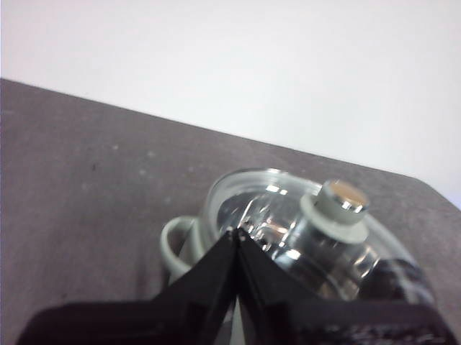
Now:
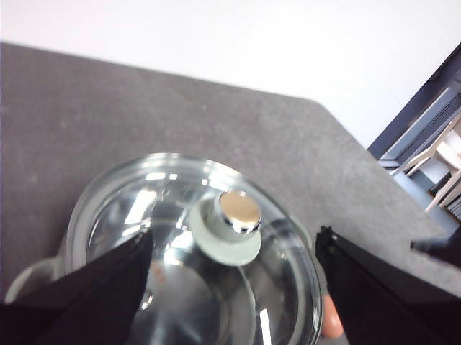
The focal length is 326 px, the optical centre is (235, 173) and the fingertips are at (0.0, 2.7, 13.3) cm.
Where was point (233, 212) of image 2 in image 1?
[342, 194]
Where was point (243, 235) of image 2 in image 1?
[351, 213]
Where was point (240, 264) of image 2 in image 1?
[348, 241]
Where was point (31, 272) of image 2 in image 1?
[177, 223]
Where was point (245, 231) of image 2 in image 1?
[353, 210]
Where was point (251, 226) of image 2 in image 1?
[359, 207]
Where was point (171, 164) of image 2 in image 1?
[282, 181]
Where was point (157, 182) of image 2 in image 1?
[270, 193]
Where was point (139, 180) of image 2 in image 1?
[255, 188]
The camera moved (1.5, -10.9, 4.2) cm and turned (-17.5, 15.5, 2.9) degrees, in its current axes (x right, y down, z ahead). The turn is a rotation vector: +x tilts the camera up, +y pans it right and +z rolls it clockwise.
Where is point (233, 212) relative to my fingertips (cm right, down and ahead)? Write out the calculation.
In image 1: (342, 194)
Lens distortion: small
Without the rotation = (342, 194) rotated by (17.5, -15.5, -2.9) degrees = (250, 91)
Parallax in y = 91 - 212 = -121 px
Pixels from centre = 91 - 173 = -82 px
Depth = (focal length * move down - pixels from centre * move ahead) / parallax = (326 * (-10.9) - (-82) * 4.2) / (-121) = (-3553.4 - (-344.4)) / (-121) = -3209 / (-121) = 26.5 cm
Right of the camera = (x - centre x) * depth / focal length = (233 - 235) * 26.5 / 326 = -0.2 cm
Down from the camera = (y - centre y) * depth / focal length = (212 - 173) * 26.5 / 326 = 3.2 cm
Offset = (right, down, depth) - fingertips = (-0.2, 3.2, 26.5) - (0.0, 2.7, 13.3) = (-0.2, 0.5, 13.2) cm
Between the fingers? no
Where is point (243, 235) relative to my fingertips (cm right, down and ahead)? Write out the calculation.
In image 1: (351, 213)
Lens distortion: small
Without the rotation = (351, 213) rotated by (17.5, -15.5, -2.9) degrees = (258, 109)
Parallax in y = 109 - 235 = -126 px
Pixels from centre = 109 - 173 = -64 px
Depth = (focal length * move down - pixels from centre * move ahead) / parallax = (326 * (-10.9) - (-64) * 4.2) / (-126) = (-3553.4 - (-268.8)) / (-126) = -3284.6 / (-126) = 26.1 cm
Right of the camera = (x - centre x) * depth / focal length = (243 - 235) * 26.1 / 326 = 0.6 cm
Down from the camera = (y - centre y) * depth / focal length = (235 - 173) * 26.1 / 326 = 5.0 cm
Offset = (right, down, depth) - fingertips = (0.6, 5.0, 26.1) - (0.0, 2.7, 13.3) = (0.6, 2.3, 12.8) cm
Between the fingers? no
